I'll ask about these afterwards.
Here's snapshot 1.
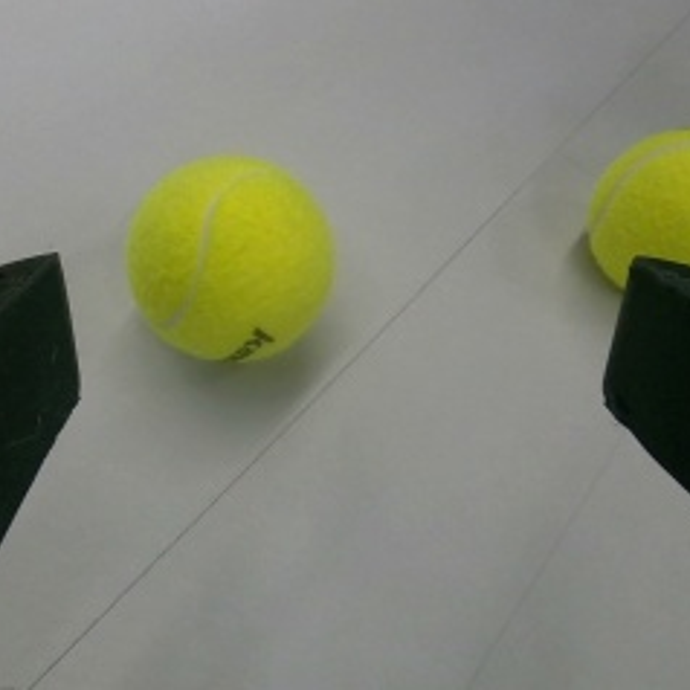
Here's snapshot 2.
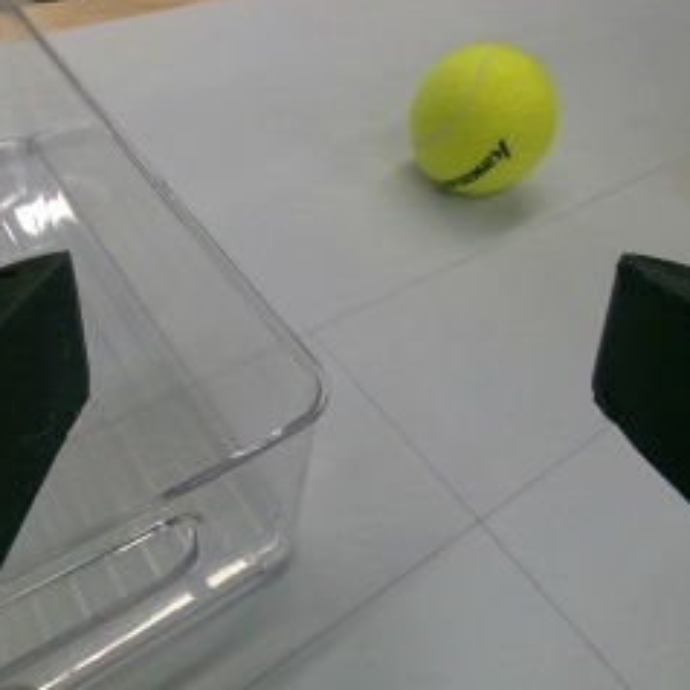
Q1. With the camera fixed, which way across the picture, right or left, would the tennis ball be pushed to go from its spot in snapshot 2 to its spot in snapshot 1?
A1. left

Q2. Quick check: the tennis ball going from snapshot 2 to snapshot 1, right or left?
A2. left

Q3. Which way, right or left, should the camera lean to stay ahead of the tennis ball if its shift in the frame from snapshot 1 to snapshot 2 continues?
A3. right

